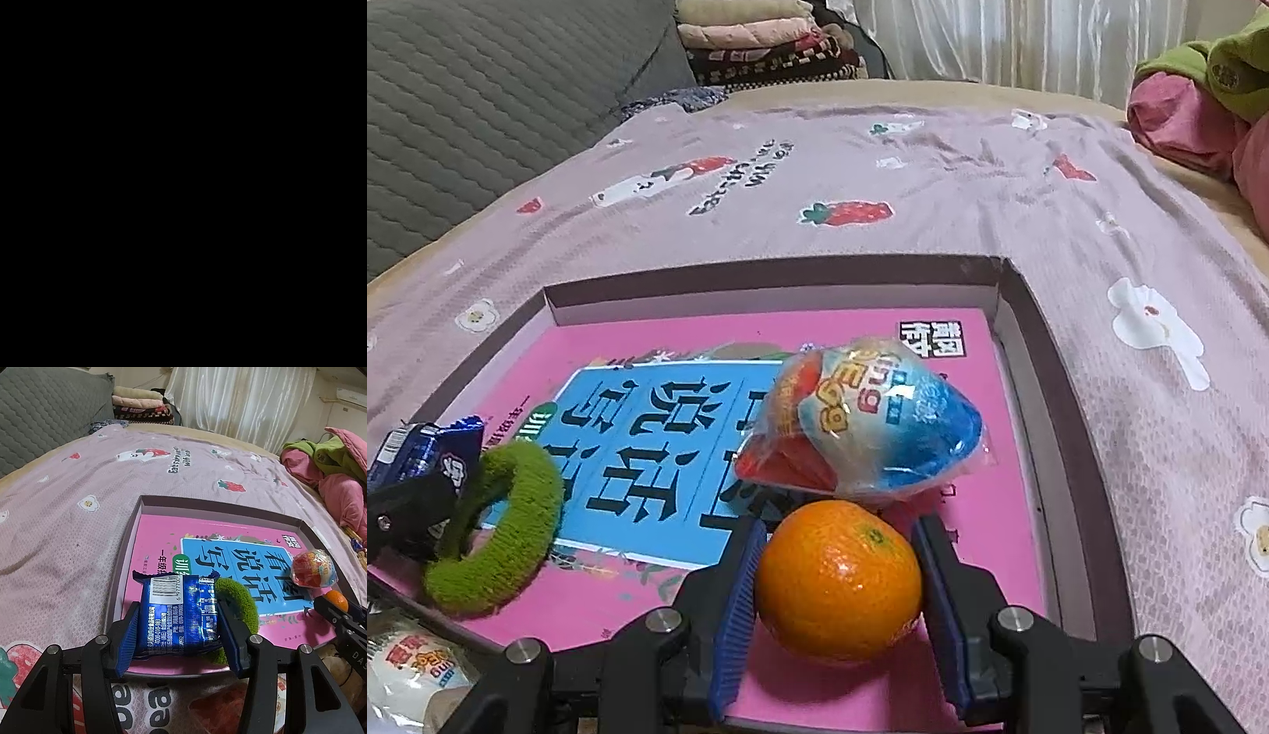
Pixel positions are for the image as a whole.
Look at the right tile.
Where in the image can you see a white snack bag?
(402, 679)

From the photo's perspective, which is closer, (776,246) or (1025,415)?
(1025,415)

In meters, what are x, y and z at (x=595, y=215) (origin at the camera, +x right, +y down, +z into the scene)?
(-0.236, -0.164, 0.455)

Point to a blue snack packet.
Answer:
[421,457]

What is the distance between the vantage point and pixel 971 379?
199 mm

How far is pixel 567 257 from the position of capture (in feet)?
1.250

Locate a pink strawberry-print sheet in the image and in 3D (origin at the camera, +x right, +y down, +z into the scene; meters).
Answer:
(1198, 406), at (0.178, 0.015, 0.173)

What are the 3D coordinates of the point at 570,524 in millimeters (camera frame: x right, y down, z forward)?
(-95, 57, 157)

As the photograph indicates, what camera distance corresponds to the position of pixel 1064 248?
31.2 cm

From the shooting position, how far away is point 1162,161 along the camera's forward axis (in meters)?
0.554

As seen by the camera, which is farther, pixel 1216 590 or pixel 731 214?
pixel 731 214

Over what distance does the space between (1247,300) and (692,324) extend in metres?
0.375

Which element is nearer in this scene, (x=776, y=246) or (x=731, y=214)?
(x=776, y=246)

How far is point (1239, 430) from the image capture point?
159mm

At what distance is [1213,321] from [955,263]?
178 mm

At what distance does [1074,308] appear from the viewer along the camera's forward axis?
0.247 m

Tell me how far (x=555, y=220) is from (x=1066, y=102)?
125.5cm

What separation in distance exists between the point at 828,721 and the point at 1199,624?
0.122 m

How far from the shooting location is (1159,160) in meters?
0.562

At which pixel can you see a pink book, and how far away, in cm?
(659, 343), 26.0 cm

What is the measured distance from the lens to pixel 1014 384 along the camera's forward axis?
195mm

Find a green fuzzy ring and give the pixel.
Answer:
(495, 539)

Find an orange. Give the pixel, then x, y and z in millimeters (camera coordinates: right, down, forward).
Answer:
[838, 578], at (4, 41, 88)
